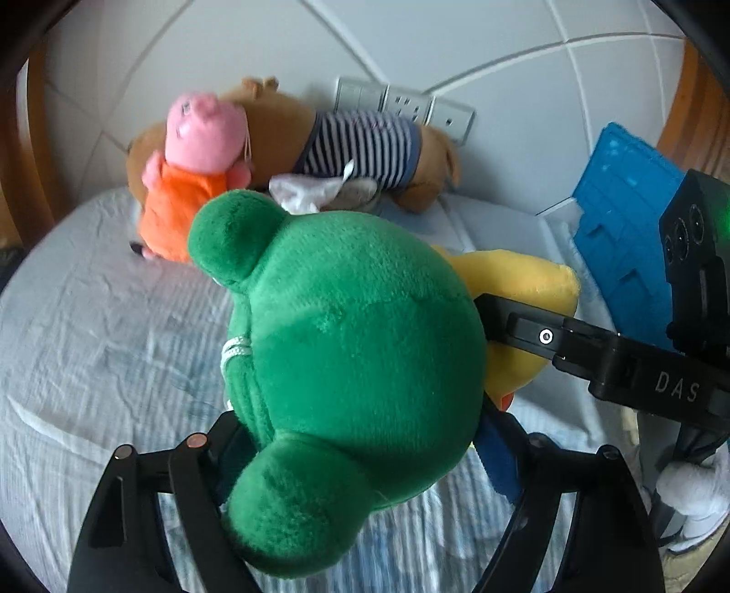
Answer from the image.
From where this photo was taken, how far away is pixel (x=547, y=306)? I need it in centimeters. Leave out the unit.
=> 11.9
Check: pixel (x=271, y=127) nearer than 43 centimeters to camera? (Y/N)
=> Y
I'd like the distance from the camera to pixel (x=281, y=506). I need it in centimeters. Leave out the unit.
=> 5.2
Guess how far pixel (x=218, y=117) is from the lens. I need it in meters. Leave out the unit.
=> 0.196
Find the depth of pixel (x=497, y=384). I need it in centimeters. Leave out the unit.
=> 11.7
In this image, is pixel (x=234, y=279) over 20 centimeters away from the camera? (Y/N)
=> N
